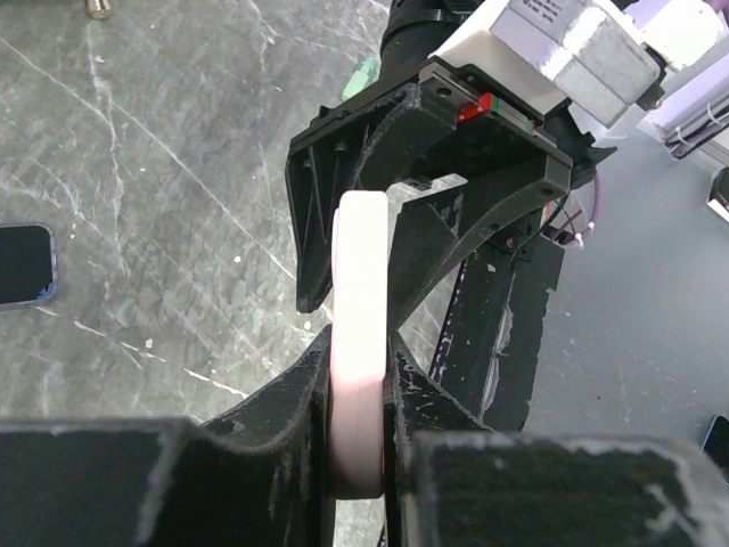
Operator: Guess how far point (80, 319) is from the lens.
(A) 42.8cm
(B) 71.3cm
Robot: A
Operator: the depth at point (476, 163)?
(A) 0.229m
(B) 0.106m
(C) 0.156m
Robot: A
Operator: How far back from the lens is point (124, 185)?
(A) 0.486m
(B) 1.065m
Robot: A
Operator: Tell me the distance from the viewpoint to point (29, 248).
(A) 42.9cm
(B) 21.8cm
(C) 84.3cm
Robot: A
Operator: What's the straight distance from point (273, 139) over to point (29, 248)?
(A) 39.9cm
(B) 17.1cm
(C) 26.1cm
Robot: C
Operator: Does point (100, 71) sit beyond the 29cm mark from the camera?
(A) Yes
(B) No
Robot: A
